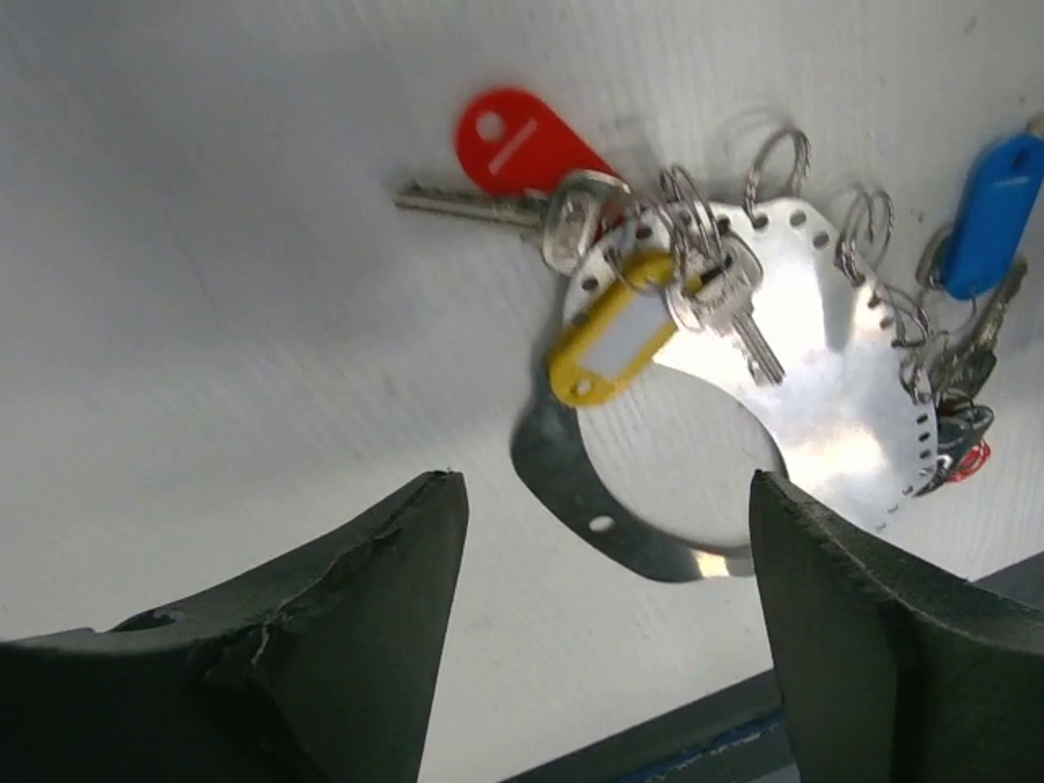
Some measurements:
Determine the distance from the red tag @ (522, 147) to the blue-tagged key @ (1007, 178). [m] 0.129 meters
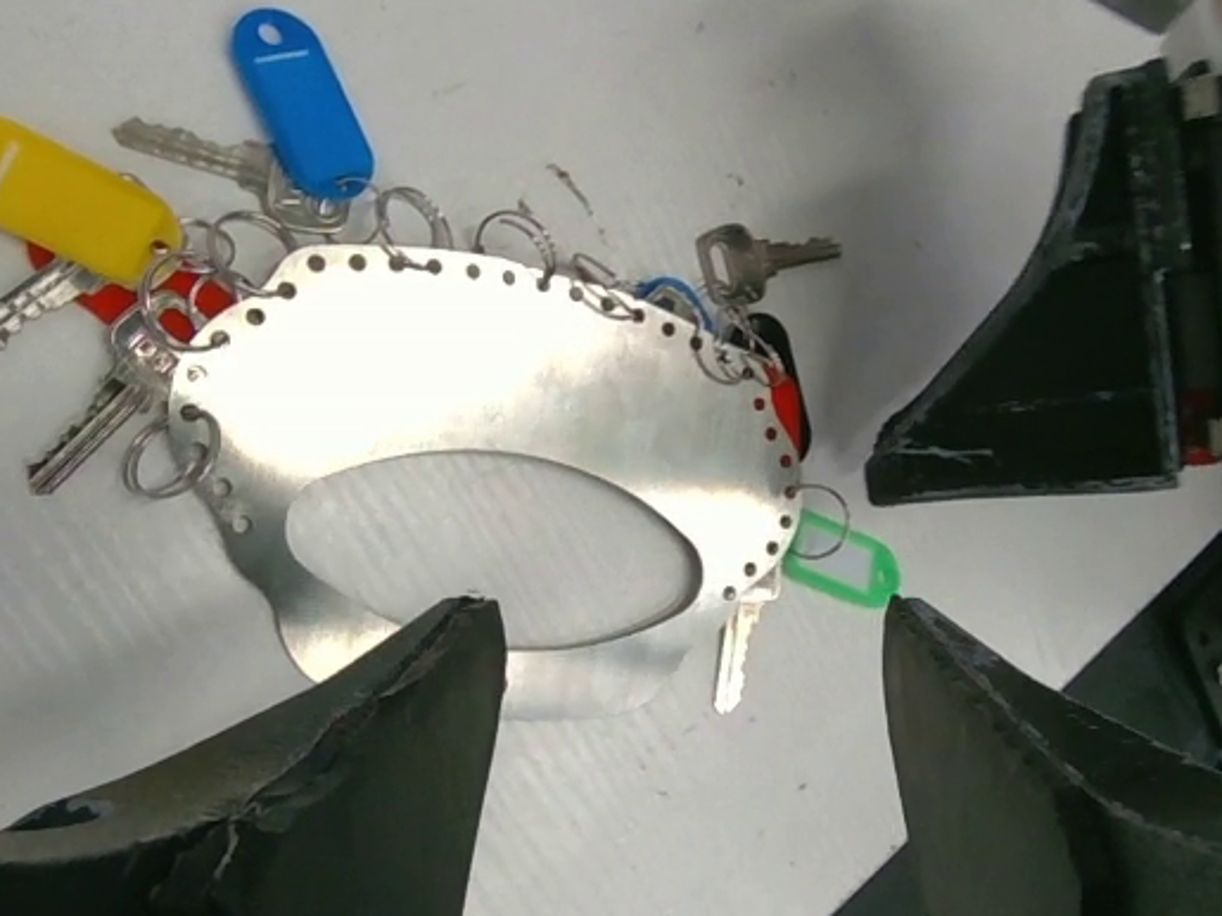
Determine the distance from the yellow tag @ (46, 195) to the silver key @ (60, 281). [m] 0.020 meters
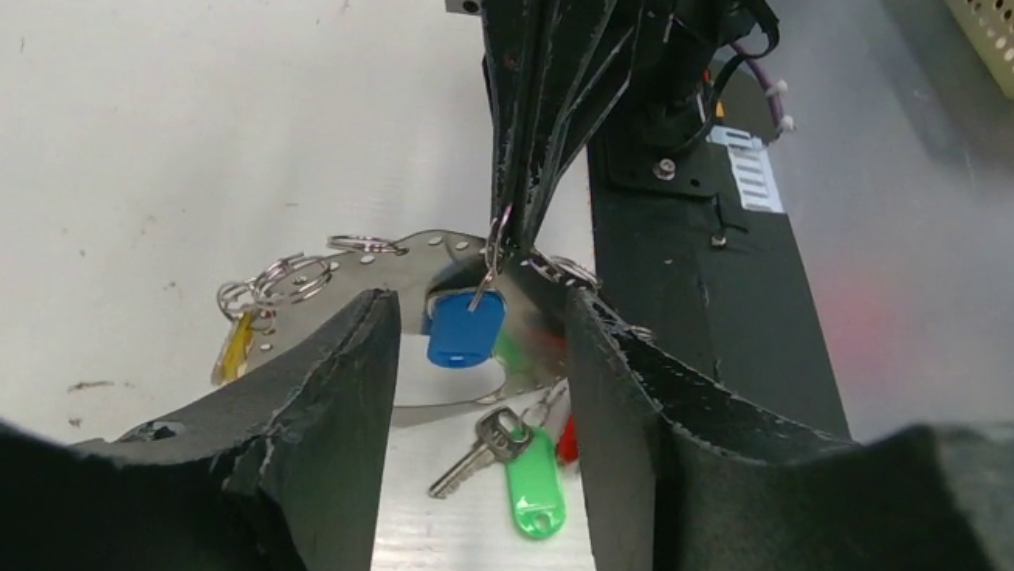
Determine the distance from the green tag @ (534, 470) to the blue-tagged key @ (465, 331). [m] 0.120 meters
